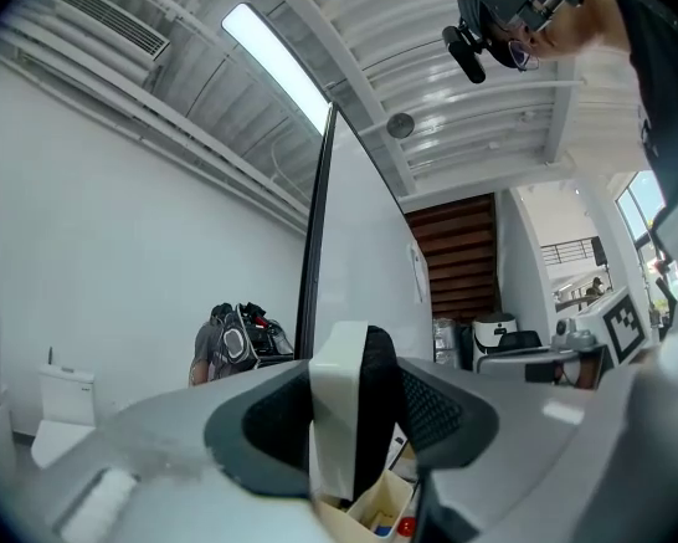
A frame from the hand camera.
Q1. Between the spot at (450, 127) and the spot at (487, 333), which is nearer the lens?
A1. spot at (450, 127)

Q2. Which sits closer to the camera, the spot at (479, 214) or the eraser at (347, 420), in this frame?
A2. eraser at (347, 420)

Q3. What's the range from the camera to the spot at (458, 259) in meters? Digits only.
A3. 2.44

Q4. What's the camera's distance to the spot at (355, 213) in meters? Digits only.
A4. 0.36

